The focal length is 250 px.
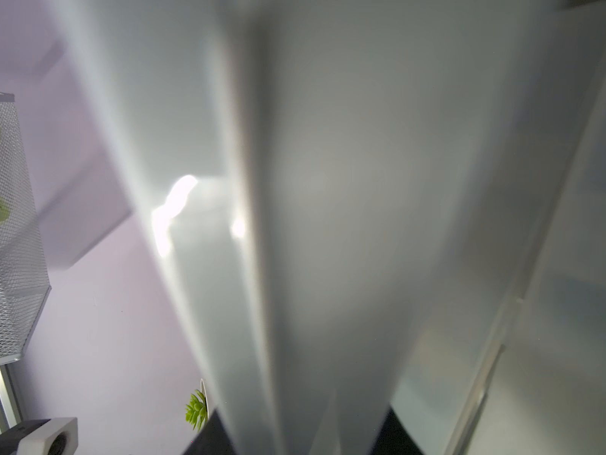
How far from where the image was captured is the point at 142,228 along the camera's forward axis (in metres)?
0.45

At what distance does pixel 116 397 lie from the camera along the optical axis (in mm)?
528

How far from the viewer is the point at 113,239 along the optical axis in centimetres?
44.2

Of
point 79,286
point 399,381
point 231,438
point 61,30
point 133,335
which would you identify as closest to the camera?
point 231,438

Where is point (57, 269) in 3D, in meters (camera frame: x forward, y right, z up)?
(0.436, -0.426, -0.067)

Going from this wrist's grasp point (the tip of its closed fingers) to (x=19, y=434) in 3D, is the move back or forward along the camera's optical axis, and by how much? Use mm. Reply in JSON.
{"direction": "forward", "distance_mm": 107}

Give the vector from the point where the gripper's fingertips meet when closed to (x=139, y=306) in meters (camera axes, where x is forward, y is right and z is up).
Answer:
(0.393, -0.315, -0.093)

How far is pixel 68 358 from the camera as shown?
0.48 metres

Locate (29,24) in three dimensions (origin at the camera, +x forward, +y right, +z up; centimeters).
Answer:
(33.5, -37.1, 25.6)

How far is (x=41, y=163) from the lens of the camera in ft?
1.27

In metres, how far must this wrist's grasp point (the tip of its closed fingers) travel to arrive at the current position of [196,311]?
0.09

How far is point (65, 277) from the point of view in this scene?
442 mm

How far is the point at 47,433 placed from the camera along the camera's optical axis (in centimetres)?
20.5

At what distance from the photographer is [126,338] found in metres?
0.50

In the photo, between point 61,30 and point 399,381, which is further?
point 61,30

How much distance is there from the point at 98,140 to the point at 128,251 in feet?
0.59

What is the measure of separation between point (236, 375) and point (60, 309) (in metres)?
0.48

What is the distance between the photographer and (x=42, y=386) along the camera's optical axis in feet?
1.59

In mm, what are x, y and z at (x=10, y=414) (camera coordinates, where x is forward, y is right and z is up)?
(457, -527, -314)

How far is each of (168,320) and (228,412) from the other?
524mm

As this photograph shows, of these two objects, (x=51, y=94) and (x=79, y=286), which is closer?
(x=51, y=94)

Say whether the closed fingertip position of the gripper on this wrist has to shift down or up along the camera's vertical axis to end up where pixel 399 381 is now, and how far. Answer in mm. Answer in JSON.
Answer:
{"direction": "down", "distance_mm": 21}

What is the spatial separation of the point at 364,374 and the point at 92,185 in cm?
48.8

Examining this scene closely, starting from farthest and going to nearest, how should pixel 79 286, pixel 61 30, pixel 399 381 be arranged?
pixel 79 286, pixel 61 30, pixel 399 381

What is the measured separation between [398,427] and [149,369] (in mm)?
623

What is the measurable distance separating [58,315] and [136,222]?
21.8 centimetres

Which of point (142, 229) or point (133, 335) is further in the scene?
point (133, 335)
